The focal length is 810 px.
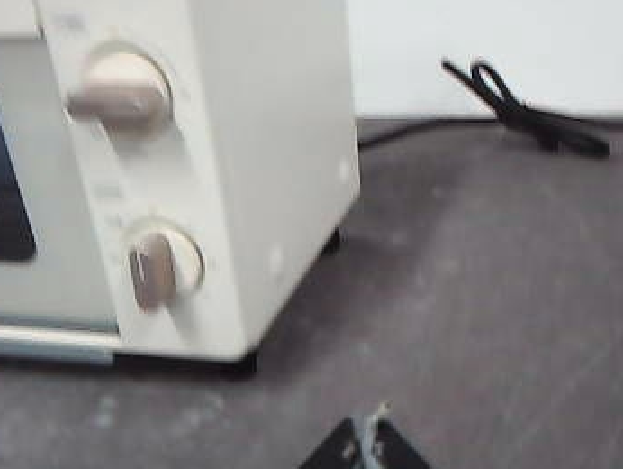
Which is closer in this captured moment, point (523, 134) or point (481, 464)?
point (481, 464)

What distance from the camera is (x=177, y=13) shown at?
309 millimetres

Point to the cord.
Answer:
(560, 130)

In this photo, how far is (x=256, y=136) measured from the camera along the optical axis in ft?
1.21

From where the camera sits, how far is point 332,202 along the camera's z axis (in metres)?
0.48

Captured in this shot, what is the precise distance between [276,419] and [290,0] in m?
0.20

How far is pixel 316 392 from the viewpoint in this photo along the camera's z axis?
1.284 ft

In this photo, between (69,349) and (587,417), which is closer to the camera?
(587,417)

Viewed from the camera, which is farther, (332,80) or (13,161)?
(332,80)

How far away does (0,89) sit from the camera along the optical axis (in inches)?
13.67

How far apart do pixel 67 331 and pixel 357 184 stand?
21.7 centimetres

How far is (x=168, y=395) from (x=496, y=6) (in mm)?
490

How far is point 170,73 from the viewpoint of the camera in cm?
31.9

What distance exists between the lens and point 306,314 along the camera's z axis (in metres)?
0.46

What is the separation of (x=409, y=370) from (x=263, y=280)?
0.09 meters

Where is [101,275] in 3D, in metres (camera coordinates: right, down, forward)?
(-0.096, 0.019, 0.378)

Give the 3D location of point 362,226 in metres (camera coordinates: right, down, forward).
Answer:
(0.036, -0.006, 0.566)

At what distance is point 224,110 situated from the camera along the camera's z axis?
33.7cm
